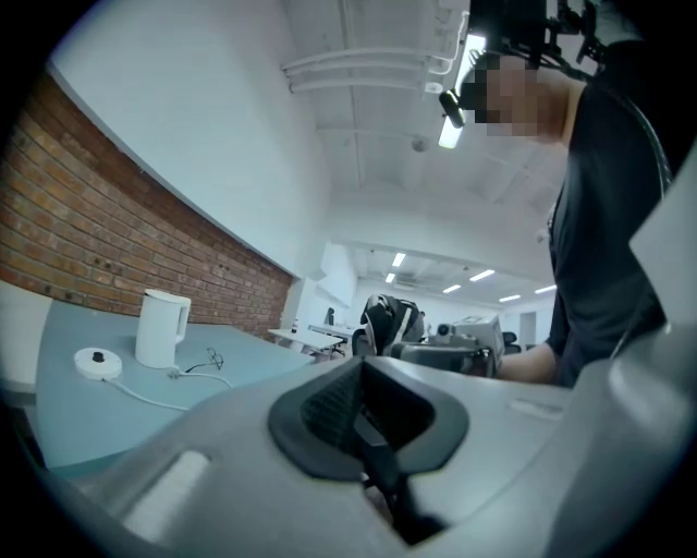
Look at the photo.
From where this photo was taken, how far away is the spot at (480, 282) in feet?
14.2 ft.
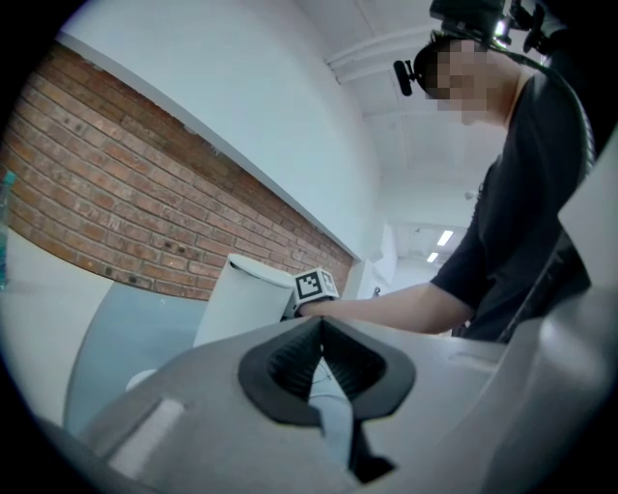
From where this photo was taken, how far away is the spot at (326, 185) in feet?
3.5 ft.
